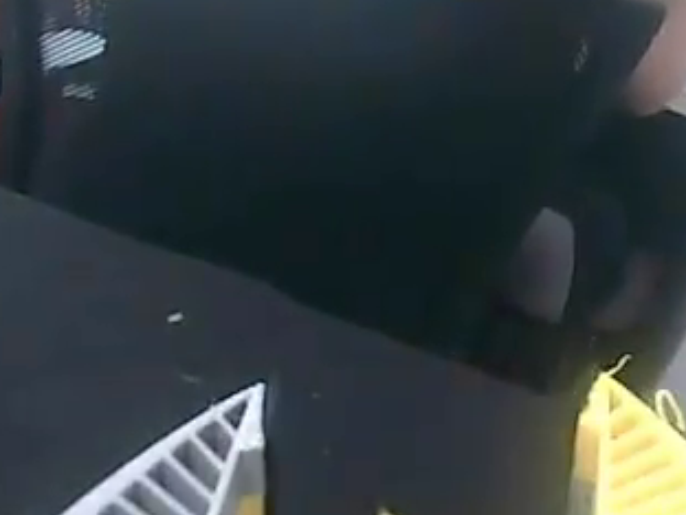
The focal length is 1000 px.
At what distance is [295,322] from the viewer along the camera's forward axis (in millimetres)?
484

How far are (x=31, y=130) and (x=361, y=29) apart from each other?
0.875 feet

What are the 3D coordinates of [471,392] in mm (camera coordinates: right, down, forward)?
(62, 65, 475)

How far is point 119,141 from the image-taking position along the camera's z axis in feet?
2.363

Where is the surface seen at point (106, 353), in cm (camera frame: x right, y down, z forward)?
(-9.7, 3.9, 41.4)

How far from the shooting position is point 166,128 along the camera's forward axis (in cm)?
70.7

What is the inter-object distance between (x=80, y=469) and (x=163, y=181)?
0.407 meters

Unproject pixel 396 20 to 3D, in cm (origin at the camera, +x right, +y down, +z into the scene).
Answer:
(3.4, -14.9, 62.7)

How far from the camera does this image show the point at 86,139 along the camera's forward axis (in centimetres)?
72.7

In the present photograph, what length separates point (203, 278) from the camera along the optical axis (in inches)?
19.59

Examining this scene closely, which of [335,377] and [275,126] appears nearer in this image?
[335,377]

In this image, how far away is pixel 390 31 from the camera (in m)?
0.632

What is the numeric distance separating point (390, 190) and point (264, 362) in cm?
29.3

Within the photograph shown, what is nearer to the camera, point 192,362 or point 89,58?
point 192,362

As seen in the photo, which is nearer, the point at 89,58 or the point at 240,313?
the point at 240,313

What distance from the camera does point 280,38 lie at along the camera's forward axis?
64.6 cm

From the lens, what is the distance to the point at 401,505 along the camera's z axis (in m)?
0.380

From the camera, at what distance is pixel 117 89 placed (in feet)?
2.288

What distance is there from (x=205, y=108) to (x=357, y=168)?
0.112 metres

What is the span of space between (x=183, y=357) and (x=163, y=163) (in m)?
0.319

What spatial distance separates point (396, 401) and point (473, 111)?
0.926 feet
